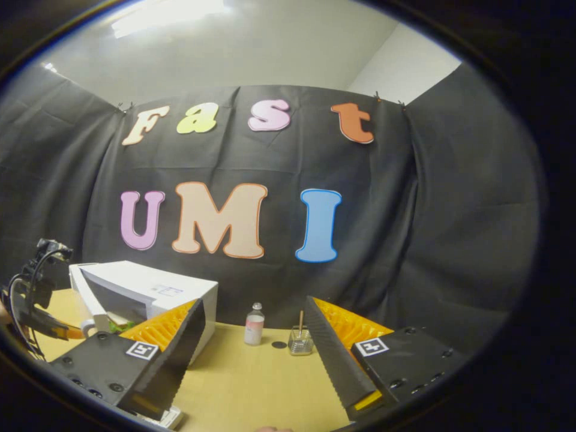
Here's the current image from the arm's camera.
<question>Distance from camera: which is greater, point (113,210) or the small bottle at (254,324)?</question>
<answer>point (113,210)</answer>
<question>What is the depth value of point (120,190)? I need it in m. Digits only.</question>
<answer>0.661</answer>
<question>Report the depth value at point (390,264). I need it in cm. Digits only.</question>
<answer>71.4</answer>
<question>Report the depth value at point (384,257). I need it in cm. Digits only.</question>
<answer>72.2</answer>
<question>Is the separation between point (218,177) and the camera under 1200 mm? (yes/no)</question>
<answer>yes</answer>
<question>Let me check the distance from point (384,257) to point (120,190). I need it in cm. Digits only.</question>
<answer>126.5</answer>
